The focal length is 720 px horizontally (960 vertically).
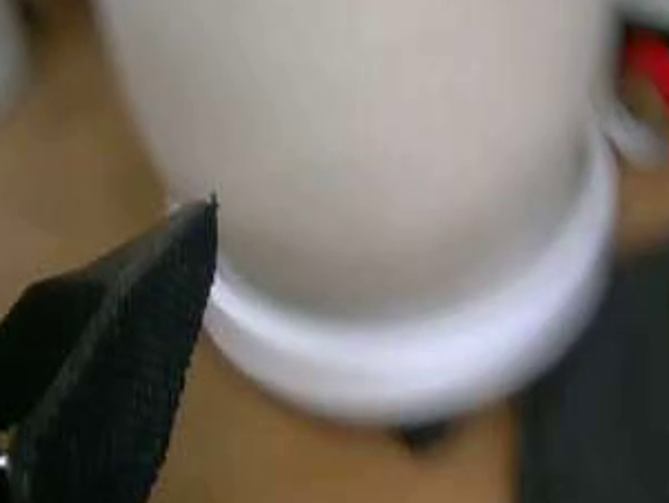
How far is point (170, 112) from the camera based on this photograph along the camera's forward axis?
512mm

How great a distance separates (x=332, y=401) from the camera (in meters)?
0.55

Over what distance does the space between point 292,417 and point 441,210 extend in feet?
0.65

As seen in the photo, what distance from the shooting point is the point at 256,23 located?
0.44 meters

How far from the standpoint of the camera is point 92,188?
0.83 metres

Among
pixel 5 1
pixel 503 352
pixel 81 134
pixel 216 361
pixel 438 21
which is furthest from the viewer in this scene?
pixel 5 1

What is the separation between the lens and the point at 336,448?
0.58 meters

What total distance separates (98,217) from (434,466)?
0.43m

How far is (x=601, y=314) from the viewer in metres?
0.54

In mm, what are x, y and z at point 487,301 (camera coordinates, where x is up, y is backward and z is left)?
(-29, -544, -119)

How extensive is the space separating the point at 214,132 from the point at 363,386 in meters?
0.17

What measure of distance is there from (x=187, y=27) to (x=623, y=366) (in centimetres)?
35.2

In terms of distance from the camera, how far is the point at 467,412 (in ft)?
1.90

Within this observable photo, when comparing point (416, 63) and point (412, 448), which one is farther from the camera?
point (412, 448)

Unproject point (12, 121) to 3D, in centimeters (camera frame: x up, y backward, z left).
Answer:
(12.0, -93.1, 38.4)

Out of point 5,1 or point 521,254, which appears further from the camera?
point 5,1

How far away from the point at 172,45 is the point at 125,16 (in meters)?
0.04

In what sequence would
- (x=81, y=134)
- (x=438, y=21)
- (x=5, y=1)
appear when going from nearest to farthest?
1. (x=438, y=21)
2. (x=81, y=134)
3. (x=5, y=1)

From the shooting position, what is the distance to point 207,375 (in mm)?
647

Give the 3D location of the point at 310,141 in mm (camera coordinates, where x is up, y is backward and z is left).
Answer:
(55, -478, 14)

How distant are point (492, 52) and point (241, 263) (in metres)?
0.23

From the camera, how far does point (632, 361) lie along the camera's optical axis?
512mm

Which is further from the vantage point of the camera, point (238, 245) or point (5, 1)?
point (5, 1)
